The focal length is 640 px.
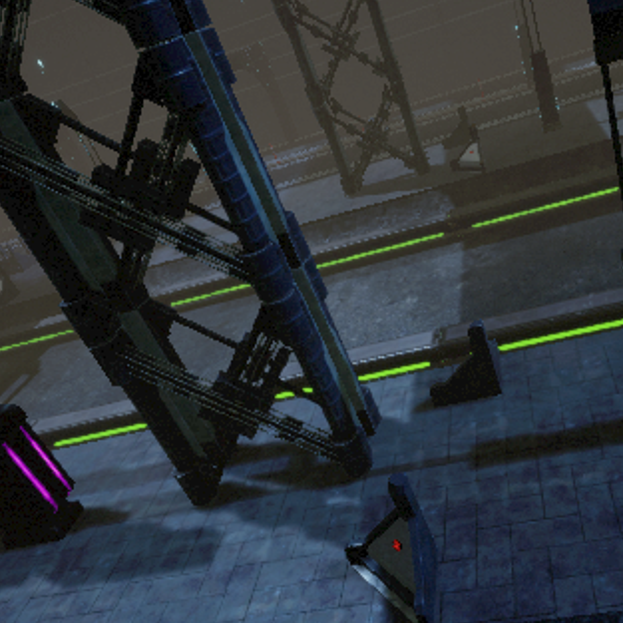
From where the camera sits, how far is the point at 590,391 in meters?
8.72

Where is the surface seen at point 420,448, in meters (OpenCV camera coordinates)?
(1.67, 2.04, 9.20)

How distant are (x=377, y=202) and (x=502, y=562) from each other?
14757 millimetres

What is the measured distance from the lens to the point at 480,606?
6578 millimetres

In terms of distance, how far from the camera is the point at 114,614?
8.93 metres

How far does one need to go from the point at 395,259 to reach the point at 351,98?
17.5m

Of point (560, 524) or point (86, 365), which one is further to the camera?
point (86, 365)

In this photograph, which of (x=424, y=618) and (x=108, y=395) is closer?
(x=424, y=618)

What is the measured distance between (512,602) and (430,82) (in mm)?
29660

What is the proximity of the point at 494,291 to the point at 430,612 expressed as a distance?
933 centimetres

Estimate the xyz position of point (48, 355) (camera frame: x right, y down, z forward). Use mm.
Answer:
(-8247, 1487, 22522)

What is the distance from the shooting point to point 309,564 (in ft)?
26.8

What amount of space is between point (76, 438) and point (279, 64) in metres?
23.5

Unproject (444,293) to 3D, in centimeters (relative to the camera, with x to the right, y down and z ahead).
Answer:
(341, -43, 1553)

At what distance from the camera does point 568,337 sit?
11.6 m

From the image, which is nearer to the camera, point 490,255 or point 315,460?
point 315,460

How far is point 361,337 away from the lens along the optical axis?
15.3 metres

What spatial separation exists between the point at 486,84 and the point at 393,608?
2809cm

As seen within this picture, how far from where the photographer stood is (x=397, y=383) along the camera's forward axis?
431 inches

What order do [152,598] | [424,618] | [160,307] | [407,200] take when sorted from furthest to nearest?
1. [407,200]
2. [160,307]
3. [152,598]
4. [424,618]

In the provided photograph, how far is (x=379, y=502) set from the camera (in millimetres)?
8603

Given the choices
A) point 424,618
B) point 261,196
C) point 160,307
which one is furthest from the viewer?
point 160,307

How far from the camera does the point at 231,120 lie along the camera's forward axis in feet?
25.9
